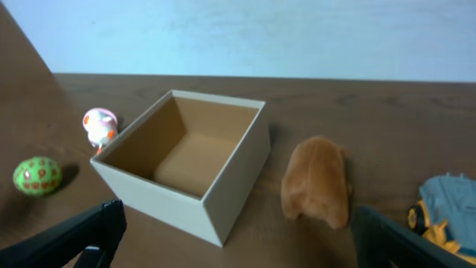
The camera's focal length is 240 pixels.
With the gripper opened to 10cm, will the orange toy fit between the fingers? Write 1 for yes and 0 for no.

1

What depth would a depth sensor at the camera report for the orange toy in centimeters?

27.4cm

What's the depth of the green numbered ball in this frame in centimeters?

39.9cm

